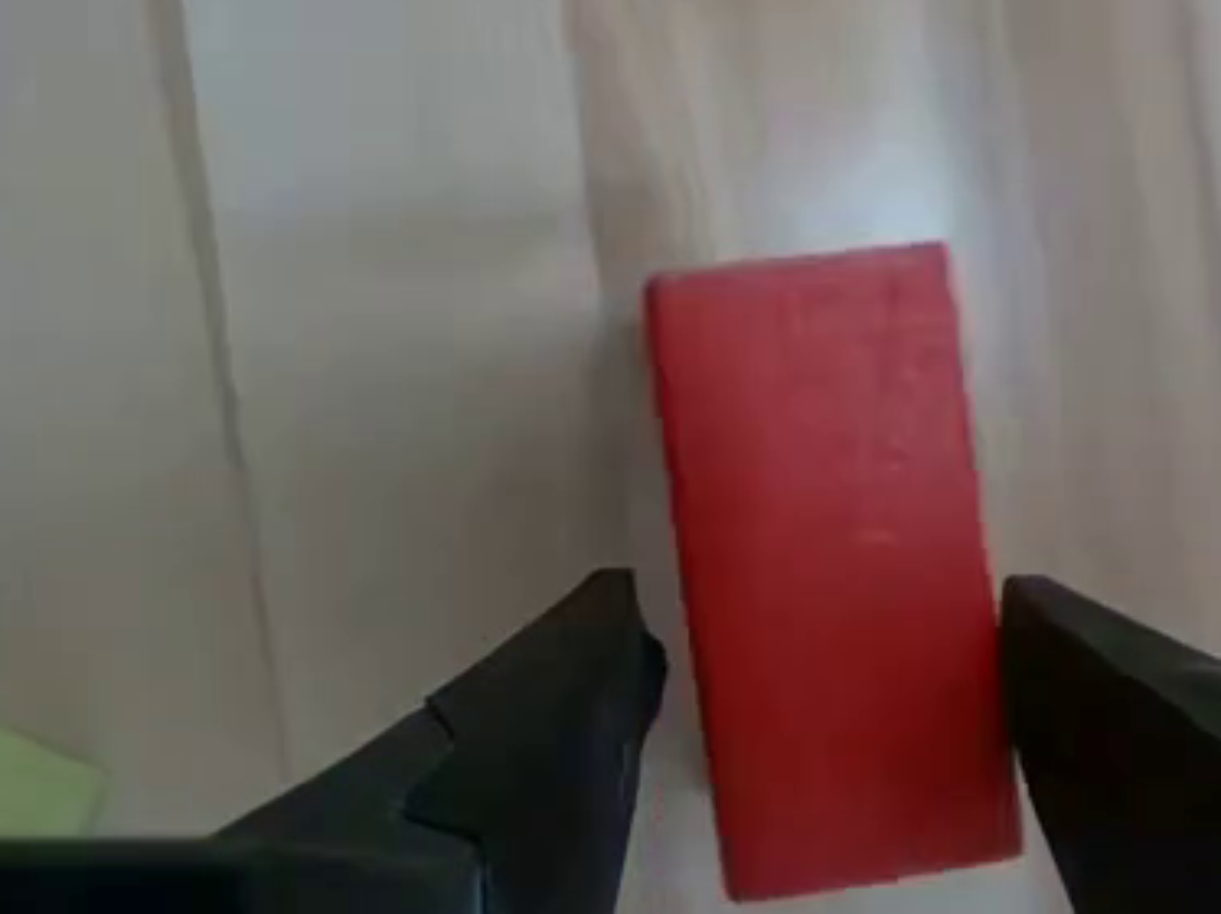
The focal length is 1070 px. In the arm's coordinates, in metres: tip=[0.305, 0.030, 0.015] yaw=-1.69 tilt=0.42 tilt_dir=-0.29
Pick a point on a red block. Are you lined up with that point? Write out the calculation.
Red block: pixel (804, 347)
Where the gripper would land: (831, 619)
Error right in the picture: about -0.004 m
Error up in the picture: about 0.027 m
Picture right, in the arm's axes = (cos(yaw), sin(yaw)) = (cos(-1.69), sin(-1.69)) = (-0.119, -0.993)
Picture up, in the arm's axes = (-sin(yaw), cos(yaw)) = (0.993, -0.119)
Move = error right * picture right + error up * picture up = -0.004 * (-0.119, -0.993) + 0.027 * (0.993, -0.119) = (0.027, 0.001) m
Target = tip + move = (0.305, 0.030) + (0.027, 0.001) = (0.332, 0.031) m
Length of the move = sqrt(0.027^2 + 0.001^2) = 0.027 m
Lined up (within 0.02 m)? 0.027 >= 0.02, so no
